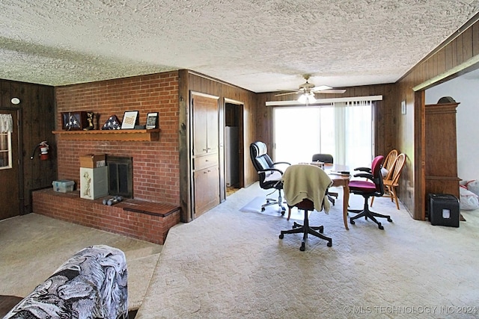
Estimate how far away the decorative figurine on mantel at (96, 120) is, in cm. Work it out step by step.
Edges: (96, 112), (96, 129)
Actual size ~ 30.3 cm
Apparent size = 129 - 112 = 17 px
Focal length ~ 270 px
Depth = focal length * actual size / apparent size = 270 * 30.3 / 17 = 481.2 cm
